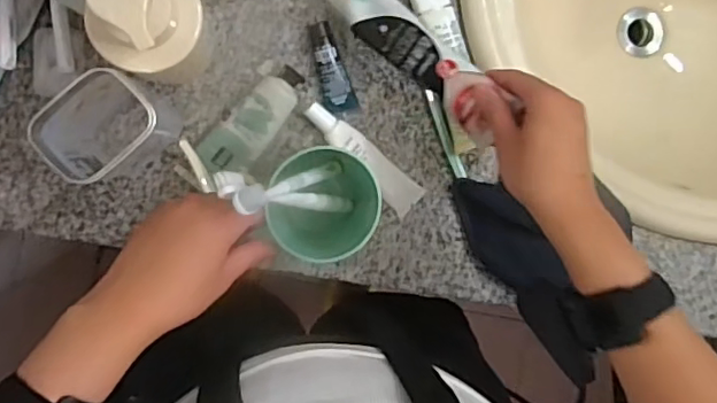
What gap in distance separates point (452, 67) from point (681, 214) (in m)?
0.283

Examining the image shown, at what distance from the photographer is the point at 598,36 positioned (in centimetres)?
75.5

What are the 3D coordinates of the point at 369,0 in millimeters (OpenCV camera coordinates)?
(10, -169, 528)

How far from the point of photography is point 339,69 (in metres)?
0.565

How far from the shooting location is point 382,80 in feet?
1.926

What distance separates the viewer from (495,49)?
58.2cm

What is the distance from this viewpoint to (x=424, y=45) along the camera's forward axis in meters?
0.509

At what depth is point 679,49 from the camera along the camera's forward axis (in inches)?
28.96

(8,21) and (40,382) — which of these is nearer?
(40,382)

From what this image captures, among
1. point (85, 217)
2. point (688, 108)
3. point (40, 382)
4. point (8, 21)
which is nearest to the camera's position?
point (40, 382)

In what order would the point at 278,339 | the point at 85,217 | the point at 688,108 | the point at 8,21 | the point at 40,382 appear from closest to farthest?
the point at 40,382 < the point at 8,21 < the point at 85,217 < the point at 278,339 < the point at 688,108

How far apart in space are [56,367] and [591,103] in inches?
25.00

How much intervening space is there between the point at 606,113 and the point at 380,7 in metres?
0.377

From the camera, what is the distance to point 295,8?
1.871 ft

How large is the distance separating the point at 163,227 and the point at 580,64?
0.548 metres

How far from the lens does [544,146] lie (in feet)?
1.469

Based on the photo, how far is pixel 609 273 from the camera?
1.392 feet

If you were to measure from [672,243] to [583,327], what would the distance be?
252 mm

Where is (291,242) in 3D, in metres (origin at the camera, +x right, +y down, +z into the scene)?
(-0.053, 0.031, 0.536)

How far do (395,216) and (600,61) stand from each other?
14.06 inches

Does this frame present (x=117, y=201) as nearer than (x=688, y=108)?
Yes

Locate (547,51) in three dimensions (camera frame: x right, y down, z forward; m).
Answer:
(0.227, -0.182, 0.757)

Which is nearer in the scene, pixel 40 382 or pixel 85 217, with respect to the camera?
pixel 40 382
